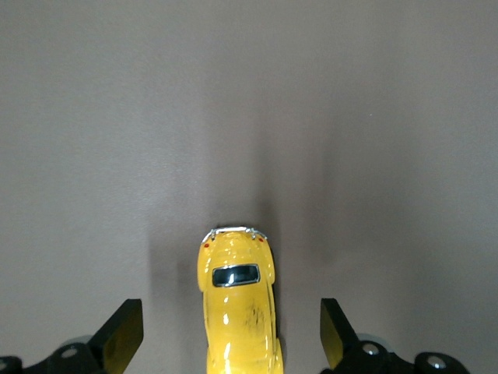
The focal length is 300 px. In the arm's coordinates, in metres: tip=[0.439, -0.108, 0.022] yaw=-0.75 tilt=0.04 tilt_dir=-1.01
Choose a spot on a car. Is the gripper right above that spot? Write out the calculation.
Car: at (237, 304)
Where the gripper would land: (232, 304)
Gap right in the picture ≈ 0.004 m
Gap up in the picture ≈ 0.002 m
Picture right, in the arm's axes = (cos(yaw), sin(yaw)) = (cos(-0.75), sin(-0.75)) = (0.732, -0.682)
Picture up, in the arm's axes = (-sin(yaw), cos(yaw)) = (0.682, 0.732)
Move = gap right · picture right + gap up · picture up = 0.004 · (0.732, -0.682) + 0.002 · (0.682, 0.732) = (0.004, -0.001) m
Goal = tip + move = (0.439, -0.108) + (0.004, -0.001) = (0.443, -0.109) m
Distance to move = √(0.004² + (-0.001)²) = 0.004 m
Lined up (within 0.02 m)? 0.004 < 0.02, so yes
